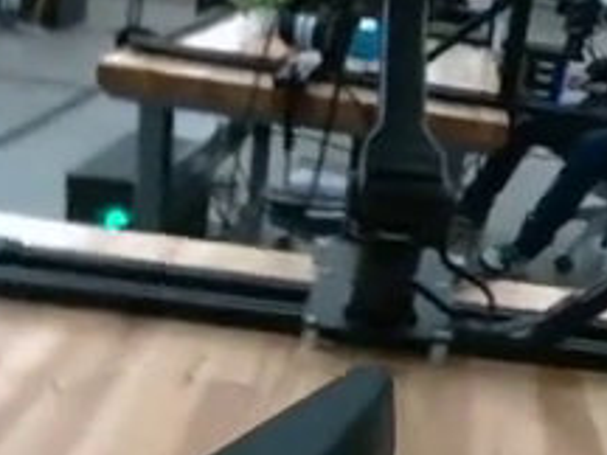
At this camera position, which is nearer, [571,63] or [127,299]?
[127,299]

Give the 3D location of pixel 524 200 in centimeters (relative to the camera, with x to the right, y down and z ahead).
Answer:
(80.1, -10.0, 326.3)

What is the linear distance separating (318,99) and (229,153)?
0.934 m

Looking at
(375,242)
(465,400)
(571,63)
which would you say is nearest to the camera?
(465,400)

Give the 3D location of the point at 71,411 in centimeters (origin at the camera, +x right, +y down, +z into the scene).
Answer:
(-15.0, 12.4, 66.1)

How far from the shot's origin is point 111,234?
95.0 cm

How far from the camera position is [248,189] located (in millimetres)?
2774

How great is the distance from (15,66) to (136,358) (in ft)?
15.423

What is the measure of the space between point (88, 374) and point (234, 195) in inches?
80.02

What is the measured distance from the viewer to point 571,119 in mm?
2864

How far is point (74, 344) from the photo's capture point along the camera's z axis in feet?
2.466

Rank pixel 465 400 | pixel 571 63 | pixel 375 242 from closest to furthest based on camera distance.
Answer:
1. pixel 465 400
2. pixel 375 242
3. pixel 571 63

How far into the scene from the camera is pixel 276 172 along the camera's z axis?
2.853 metres

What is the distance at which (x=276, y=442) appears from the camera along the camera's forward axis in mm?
85

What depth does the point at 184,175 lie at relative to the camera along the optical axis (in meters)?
2.153

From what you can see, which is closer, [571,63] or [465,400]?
[465,400]

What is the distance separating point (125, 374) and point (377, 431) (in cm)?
63.8

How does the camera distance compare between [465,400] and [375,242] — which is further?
[375,242]

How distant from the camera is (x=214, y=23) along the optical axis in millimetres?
2259

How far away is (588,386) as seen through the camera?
0.735 meters

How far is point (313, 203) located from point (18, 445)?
226.7cm

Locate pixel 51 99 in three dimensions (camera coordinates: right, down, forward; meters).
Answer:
(-1.112, -0.584, 4.618)

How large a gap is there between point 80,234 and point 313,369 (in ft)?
1.016
